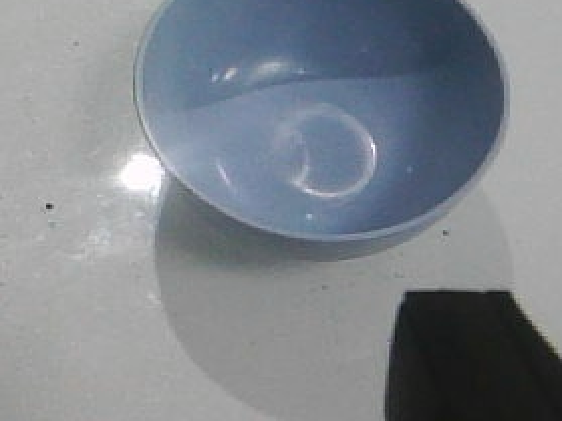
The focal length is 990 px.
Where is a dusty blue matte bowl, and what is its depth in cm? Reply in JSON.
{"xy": [319, 85], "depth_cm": 41.8}
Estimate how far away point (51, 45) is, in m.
0.442
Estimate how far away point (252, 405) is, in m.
0.349
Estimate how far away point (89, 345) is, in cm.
36.3
